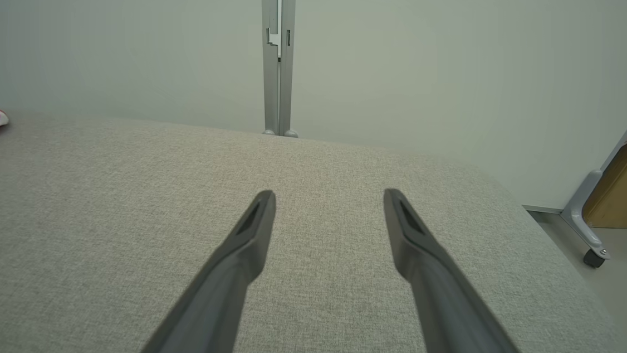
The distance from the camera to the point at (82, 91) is 71 centimeters.
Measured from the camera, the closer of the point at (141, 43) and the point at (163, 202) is the point at (163, 202).
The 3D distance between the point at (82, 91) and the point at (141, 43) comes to 23 centimeters.
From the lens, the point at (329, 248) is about 25 centimeters away.
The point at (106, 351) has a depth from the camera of 16 centimeters.
